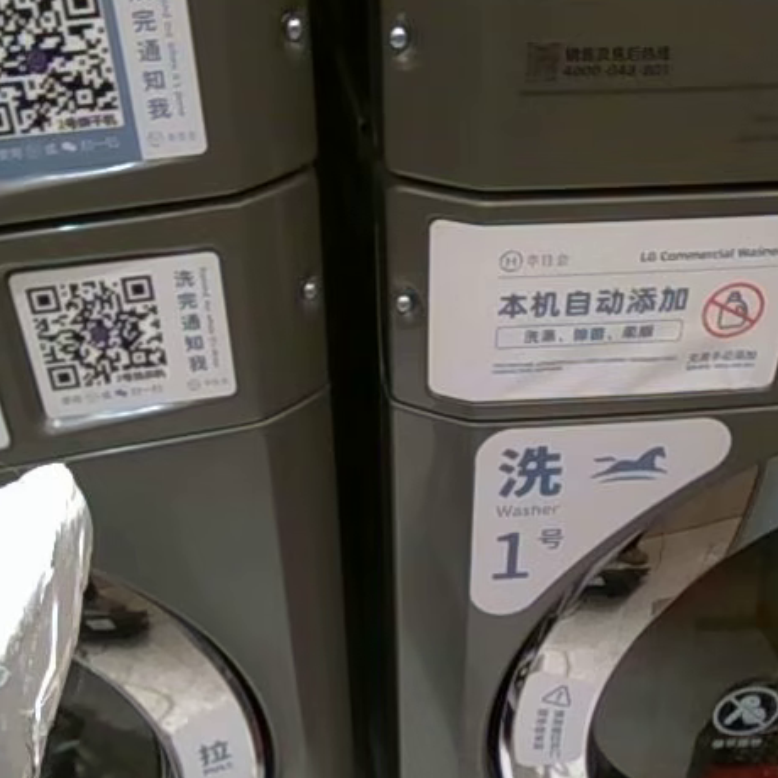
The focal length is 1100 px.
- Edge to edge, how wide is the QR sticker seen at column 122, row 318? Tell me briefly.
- The QR sticker seen at column 122, row 318 measures 9.9 centimetres across.
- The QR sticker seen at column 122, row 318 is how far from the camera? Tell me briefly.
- The QR sticker seen at column 122, row 318 appears at a camera distance of 54.8 centimetres.
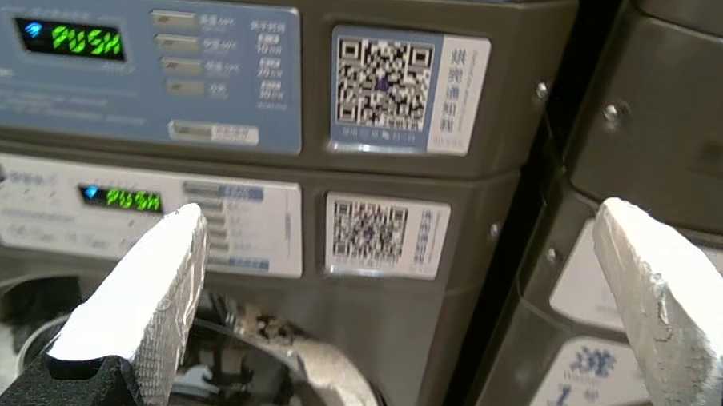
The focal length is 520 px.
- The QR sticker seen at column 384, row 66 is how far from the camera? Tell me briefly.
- The QR sticker seen at column 384, row 66 appears at a camera distance of 33.7 centimetres.
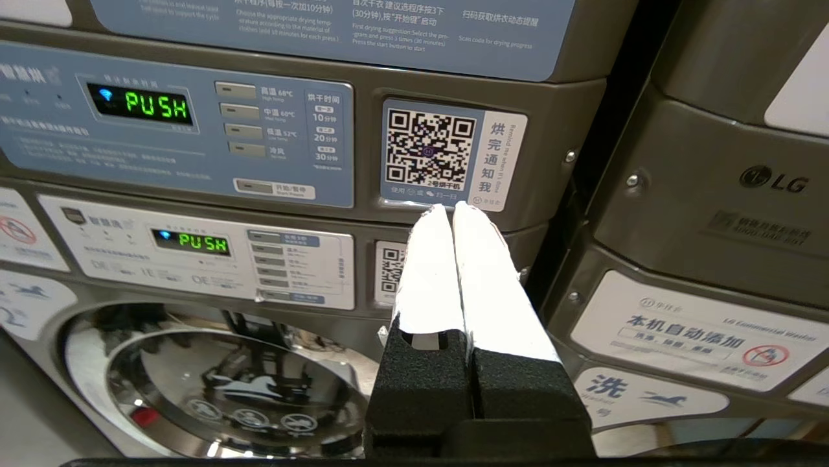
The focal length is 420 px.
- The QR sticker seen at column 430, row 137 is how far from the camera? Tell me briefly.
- The QR sticker seen at column 430, row 137 appears at a camera distance of 30.1 centimetres.
